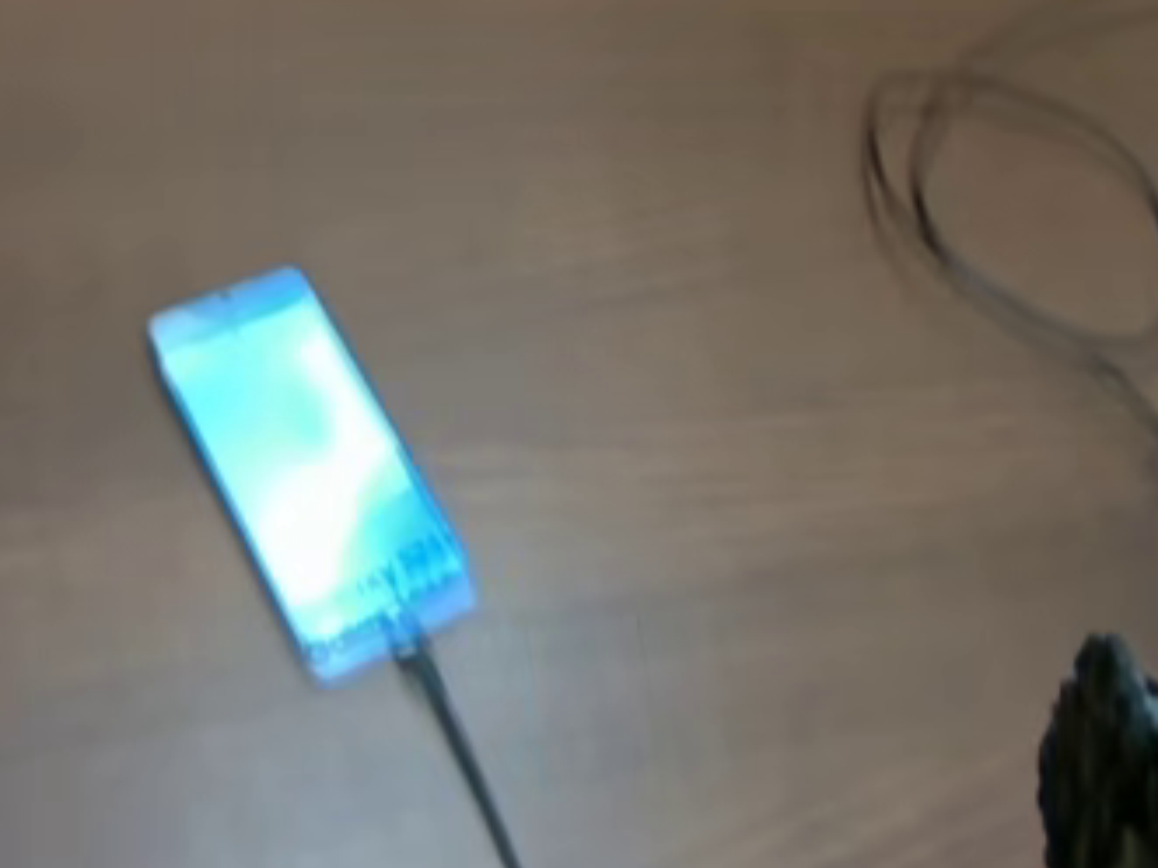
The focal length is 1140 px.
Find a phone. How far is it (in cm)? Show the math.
Pixel: (327, 491)
Edges: (224, 291), (405, 647)
Size in the image = √((405 - 224)² + (647 - 291)²) = 399 px
Actual size ≈ 17.4 cm
Distance = focal length × actual size / size in the image = 1140 × 17.4 / 399 = 49.7 cm
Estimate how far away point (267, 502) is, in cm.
45.5
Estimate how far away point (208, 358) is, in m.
0.481
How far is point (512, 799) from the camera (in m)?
0.425
